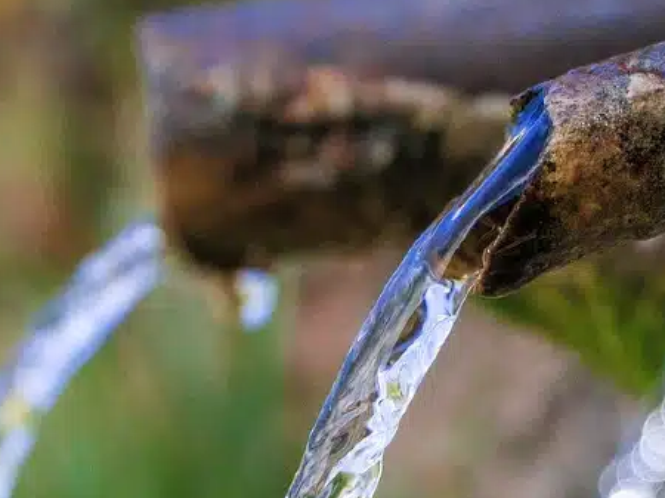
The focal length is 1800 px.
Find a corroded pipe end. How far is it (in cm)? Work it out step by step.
Pixel: (300, 152)
Endpoints: (151, 147), (488, 158)
Span in pixels = sqrt((488 - 151)^2 + (158 - 147)^2) = 337 px
Actual span ≈ 8.0 cm
Distance = focal length * actual span / span in pixels = 1800 * 8.0 / 337 = 42.7 cm
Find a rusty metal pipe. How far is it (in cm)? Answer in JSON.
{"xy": [621, 160], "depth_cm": 27.4}
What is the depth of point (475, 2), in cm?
41.9
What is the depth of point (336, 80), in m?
0.424
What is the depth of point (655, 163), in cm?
27.6
